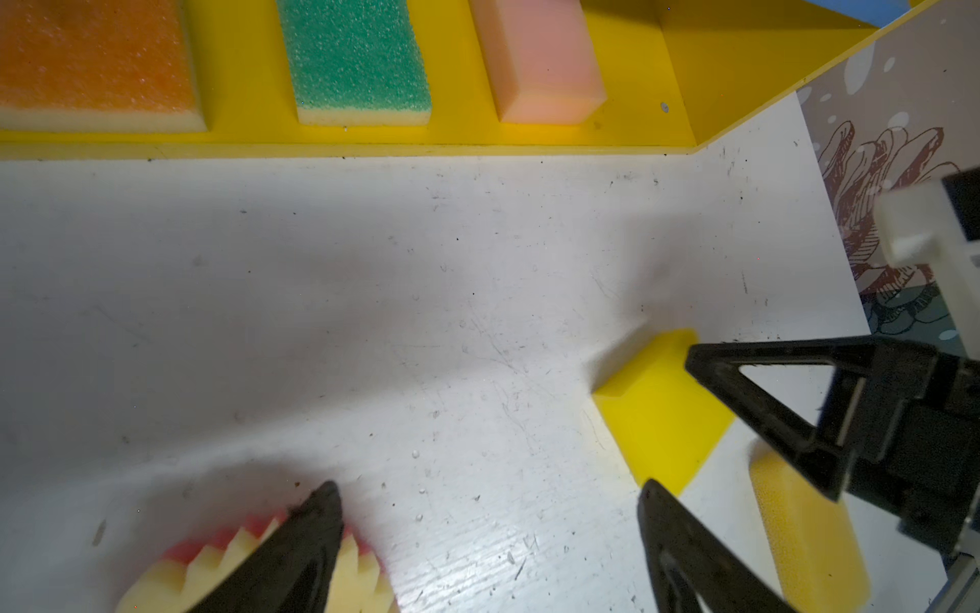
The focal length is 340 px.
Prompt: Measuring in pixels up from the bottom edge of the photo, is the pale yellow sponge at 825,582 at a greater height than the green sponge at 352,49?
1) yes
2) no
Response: 2

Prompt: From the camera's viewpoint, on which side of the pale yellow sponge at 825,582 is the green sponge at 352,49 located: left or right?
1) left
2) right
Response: 1

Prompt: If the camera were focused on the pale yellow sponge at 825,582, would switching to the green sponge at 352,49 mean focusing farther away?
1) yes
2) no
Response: 2

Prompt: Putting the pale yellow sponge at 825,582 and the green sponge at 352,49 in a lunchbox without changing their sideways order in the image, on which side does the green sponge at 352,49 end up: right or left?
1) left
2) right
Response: 1

